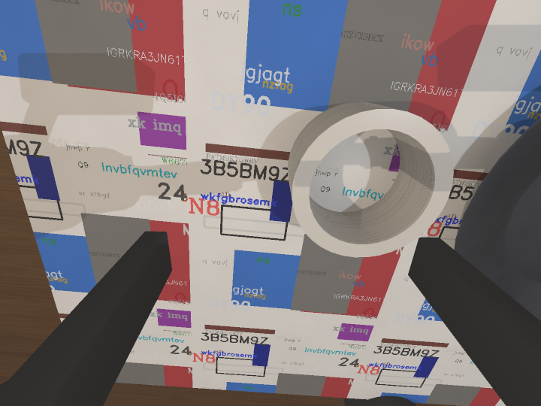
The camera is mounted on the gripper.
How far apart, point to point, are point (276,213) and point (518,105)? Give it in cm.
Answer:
about 18.9 centimetres
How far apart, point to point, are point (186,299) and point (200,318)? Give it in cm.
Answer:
about 2.8 centimetres
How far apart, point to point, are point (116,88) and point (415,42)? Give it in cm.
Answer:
about 20.2 centimetres
